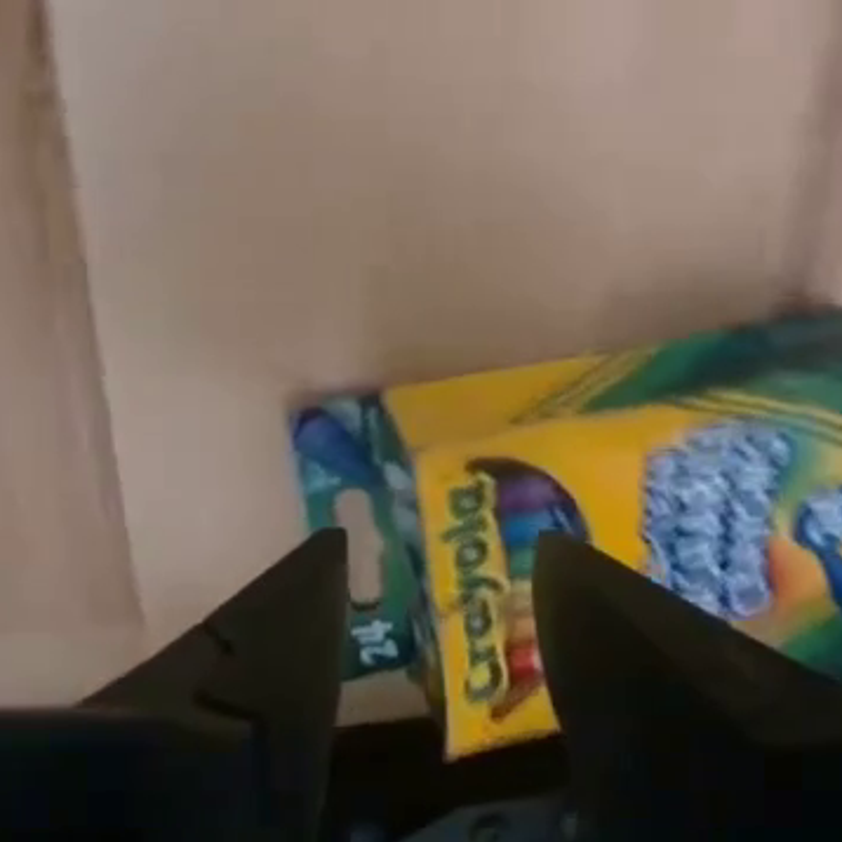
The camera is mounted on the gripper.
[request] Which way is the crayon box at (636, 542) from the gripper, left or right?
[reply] right
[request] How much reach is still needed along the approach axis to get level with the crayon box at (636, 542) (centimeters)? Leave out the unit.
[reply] 2.9
